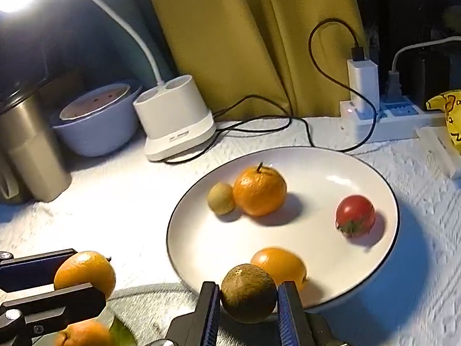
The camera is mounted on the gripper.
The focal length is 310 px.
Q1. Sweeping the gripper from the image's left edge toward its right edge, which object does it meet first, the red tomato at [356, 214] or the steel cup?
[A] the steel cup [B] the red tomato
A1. [A]

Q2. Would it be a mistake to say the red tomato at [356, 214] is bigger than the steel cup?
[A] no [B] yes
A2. [B]

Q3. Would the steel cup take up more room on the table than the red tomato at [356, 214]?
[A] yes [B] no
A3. [A]

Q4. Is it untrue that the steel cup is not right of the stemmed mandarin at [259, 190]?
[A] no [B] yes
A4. [A]

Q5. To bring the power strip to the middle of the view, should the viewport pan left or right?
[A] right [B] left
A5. [A]

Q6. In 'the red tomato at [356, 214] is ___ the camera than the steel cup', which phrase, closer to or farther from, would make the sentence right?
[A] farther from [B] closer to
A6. [B]

